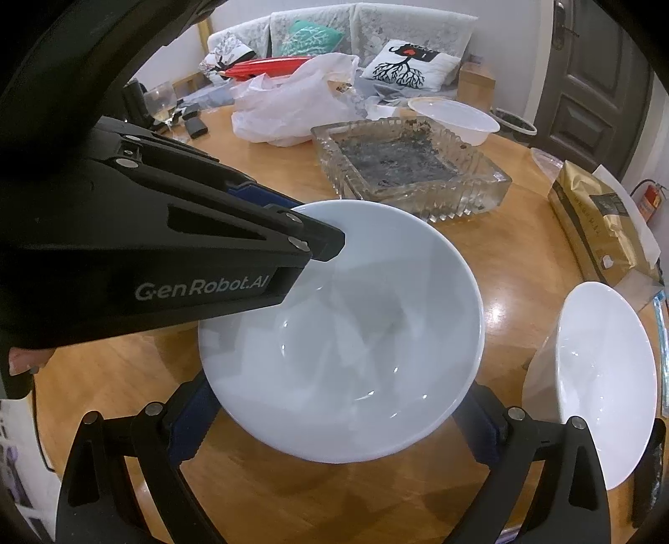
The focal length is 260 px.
**Question:** I need the actual distance from the point at column 336, row 469 to the point at column 306, row 116, not the on-screen one. (Unit: inches) No need to be exact.
**Answer:** 12

**Question:** How far away from the viewer does the point at column 258, row 84 sit? (Unit: inches) No need to be exact.
**Answer:** 9

**Question:** How far does the camera sit from the point at column 306, row 116? (Unit: inches) No need to be exact.
**Answer:** 9

**Question:** Along the viewing direction, how far away is the point at column 310, row 412? (Unit: inches) No need to be exact.
**Answer:** 4

**Question:** How far is the point at column 406, row 220 from where the picture was taken? (Unit: inches) No need to be exact.
**Answer:** 5

**Question:** From this vantage point, how far off is the point at column 336, row 469? (Unit: inches) No need to be exact.
**Answer:** 4

**Question:** What's the z-distance of the point at column 432, row 247 from the camera? (Unit: inches) No need to be exact.
**Answer:** 5

